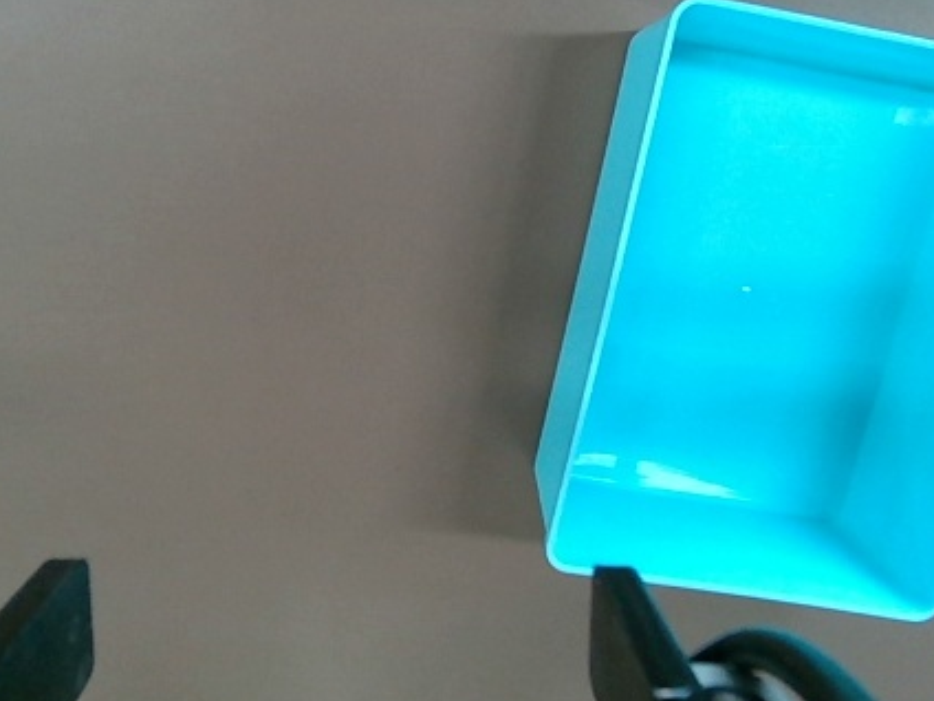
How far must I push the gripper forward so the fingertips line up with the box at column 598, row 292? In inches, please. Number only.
12.4
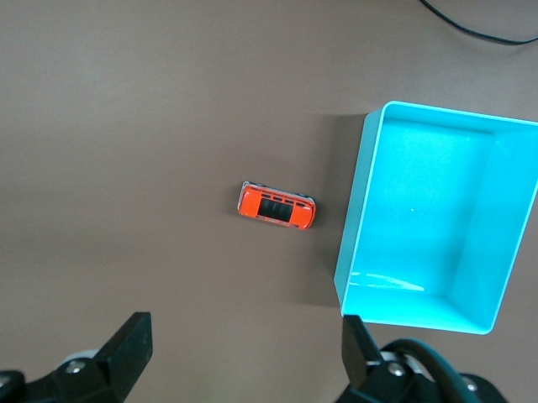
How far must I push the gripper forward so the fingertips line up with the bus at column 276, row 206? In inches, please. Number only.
13.1
